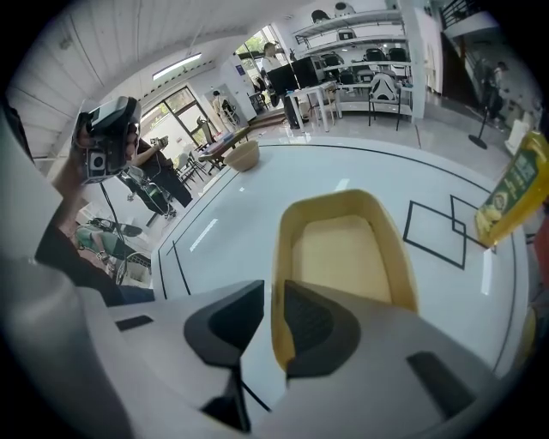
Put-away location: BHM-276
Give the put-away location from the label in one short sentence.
The put-away location is BHM-276.
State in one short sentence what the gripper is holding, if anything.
The gripper isn't holding anything.
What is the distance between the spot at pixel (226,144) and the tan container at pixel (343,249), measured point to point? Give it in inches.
64.6
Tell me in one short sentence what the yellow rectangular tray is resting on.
The yellow rectangular tray is on the white table.
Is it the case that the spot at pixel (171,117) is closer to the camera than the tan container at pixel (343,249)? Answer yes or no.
no
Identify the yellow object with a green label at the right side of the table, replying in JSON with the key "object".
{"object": "bottle"}
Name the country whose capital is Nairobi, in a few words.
Kenya
